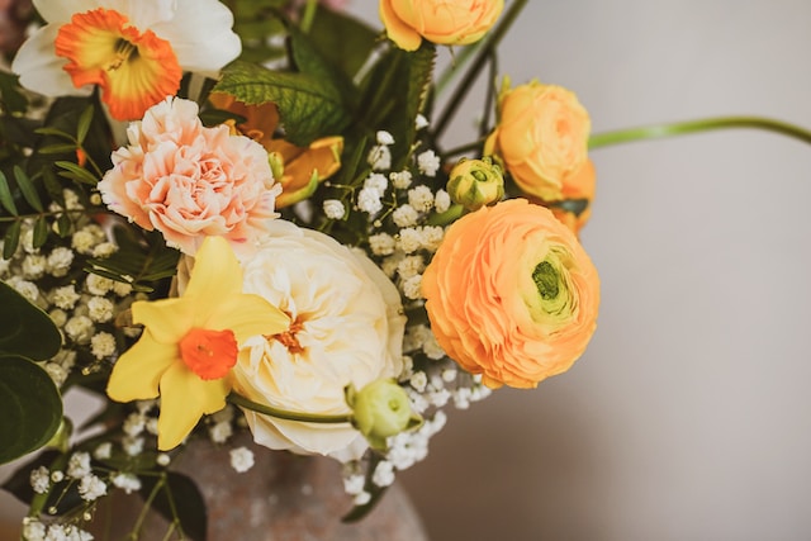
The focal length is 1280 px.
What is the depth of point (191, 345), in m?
0.425
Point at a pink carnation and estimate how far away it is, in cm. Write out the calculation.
Location: (190, 179)
Endpoints: (114, 152), (276, 214)
Span in the image = √((276 − 114)² + (214 − 152)²) = 173 px
True span ≈ 6.0 cm
Distance from the camera = focal length × true span / span in the image = 1280 × 6.0 / 173 = 44.4 cm
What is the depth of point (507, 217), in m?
0.443
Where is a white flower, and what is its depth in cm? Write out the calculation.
Location: (317, 337)
Endpoints: (307, 451), (327, 236)
Span in the image = √((327 − 307)² + (451 − 236)²) = 216 px
True span ≈ 7.7 cm
Distance from the camera = focal length × true span / span in the image = 1280 × 7.7 / 216 = 45.6 cm
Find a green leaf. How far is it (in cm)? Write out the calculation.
Location: (290, 99)
Endpoints: (223, 71), (347, 123)
Span in the image = √((347 − 223)² + (123 − 71)²) = 134 px
True span ≈ 5.3 cm
Distance from the camera = focal length × true span / span in the image = 1280 × 5.3 / 134 = 50.6 cm
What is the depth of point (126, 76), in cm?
46.7
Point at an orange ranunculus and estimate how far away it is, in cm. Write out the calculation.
Location: (512, 294)
Endpoints: (488, 207), (536, 384)
Span in the image = √((536 − 488)² + (384 − 207)²) = 183 px
True span ≈ 6.4 cm
Distance from the camera = focal length × true span / span in the image = 1280 × 6.4 / 183 = 44.8 cm
